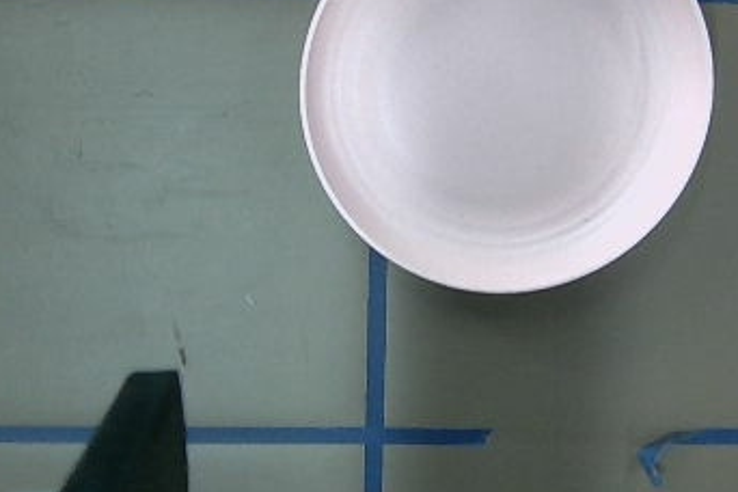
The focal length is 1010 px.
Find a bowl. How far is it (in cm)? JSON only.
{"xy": [508, 67], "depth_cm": 50.2}
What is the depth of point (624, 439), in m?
0.552
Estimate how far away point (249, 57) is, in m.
0.502
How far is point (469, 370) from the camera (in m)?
0.541
